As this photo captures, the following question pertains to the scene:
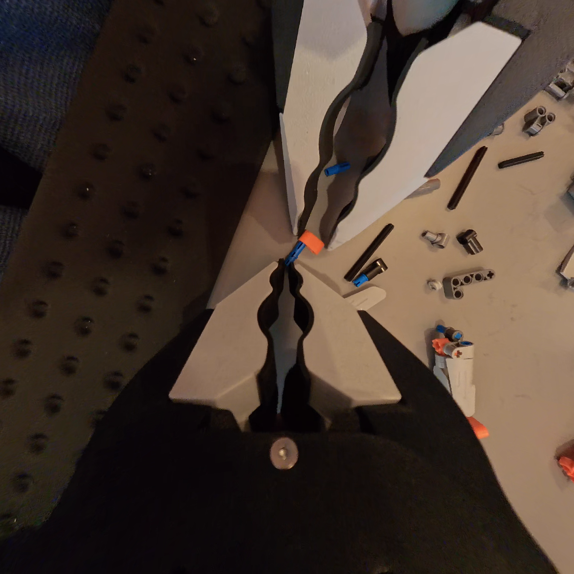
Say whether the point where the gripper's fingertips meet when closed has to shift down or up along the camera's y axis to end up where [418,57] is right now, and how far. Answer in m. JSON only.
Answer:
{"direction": "up", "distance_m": 0.059}

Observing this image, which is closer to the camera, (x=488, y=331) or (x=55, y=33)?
(x=55, y=33)

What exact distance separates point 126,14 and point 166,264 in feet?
0.422

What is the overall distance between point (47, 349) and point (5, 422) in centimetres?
4.3

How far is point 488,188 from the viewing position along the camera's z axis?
16.7 cm

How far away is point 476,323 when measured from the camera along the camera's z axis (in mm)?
168

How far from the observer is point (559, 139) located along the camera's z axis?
17.0 centimetres

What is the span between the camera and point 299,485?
4.5 centimetres

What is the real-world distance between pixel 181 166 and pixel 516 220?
221 mm

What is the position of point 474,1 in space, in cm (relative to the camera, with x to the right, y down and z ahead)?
(5.2, -8.0, 6.7)

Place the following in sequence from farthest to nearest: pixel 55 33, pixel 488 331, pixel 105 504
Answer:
pixel 488 331 → pixel 55 33 → pixel 105 504

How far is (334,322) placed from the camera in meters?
0.089

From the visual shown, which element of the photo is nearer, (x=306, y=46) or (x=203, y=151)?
(x=306, y=46)

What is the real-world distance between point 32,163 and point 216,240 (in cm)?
9.9

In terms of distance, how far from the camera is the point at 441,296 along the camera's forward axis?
0.165m

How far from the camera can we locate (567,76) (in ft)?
0.528

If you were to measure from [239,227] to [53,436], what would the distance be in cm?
14.9

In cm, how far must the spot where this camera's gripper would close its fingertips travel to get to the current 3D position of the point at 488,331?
14.8

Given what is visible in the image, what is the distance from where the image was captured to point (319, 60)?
0.089m

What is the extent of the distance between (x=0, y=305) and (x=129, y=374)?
0.234 ft

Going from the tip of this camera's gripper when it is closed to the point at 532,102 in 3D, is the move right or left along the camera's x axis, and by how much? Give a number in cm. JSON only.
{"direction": "right", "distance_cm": 17.0}

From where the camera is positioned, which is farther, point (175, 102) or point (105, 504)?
point (175, 102)

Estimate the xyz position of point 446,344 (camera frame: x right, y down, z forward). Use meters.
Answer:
(0.097, 0.035, 0.147)

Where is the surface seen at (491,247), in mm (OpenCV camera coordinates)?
(142, -28, 168)

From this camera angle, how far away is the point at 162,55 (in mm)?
126

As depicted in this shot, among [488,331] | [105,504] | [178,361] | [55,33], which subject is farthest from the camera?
[488,331]

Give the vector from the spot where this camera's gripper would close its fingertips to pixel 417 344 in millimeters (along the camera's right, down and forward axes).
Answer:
(89, 54, 12)
